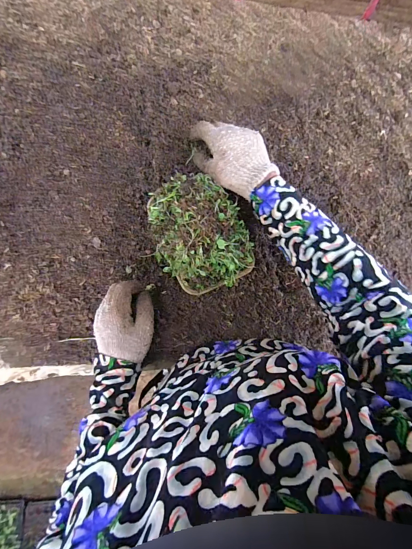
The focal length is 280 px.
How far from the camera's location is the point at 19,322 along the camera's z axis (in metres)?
0.44

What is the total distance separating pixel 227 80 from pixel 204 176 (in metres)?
0.19

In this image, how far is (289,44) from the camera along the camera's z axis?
0.50 metres

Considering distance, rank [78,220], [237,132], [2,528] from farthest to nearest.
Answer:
[2,528] > [78,220] > [237,132]

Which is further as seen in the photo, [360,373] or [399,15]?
[360,373]

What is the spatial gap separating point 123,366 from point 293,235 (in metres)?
0.29

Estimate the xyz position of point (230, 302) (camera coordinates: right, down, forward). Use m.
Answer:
(0.041, 0.045, 0.455)

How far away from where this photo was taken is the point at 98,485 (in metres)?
0.26

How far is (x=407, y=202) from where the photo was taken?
18.74 inches

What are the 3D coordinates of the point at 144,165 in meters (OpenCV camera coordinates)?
(-0.102, -0.181, 0.460)

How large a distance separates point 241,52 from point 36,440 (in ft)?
5.35

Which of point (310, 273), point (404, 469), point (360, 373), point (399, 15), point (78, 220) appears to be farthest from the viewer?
point (78, 220)

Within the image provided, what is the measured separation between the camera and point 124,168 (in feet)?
1.49

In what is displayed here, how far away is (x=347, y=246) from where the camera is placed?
0.34m

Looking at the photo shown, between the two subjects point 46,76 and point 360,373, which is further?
point 46,76

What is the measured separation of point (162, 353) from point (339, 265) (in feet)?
0.95

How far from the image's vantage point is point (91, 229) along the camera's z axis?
44.4 centimetres

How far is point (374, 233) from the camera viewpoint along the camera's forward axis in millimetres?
468

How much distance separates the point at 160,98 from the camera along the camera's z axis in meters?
0.46

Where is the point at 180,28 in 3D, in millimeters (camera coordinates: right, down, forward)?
(-44, -436, 482)

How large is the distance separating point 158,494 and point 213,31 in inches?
25.80

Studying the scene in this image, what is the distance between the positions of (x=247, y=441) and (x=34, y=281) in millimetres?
397

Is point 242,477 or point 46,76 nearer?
point 242,477
